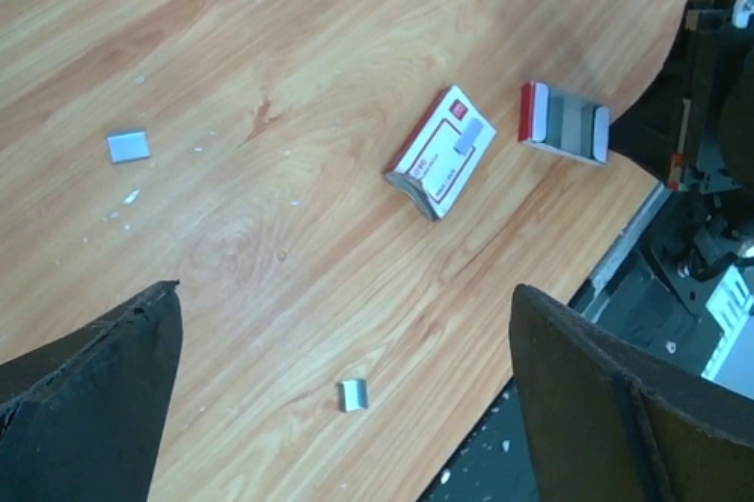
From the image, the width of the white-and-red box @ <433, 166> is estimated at 4 cm.
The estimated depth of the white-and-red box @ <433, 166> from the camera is 35 cm.
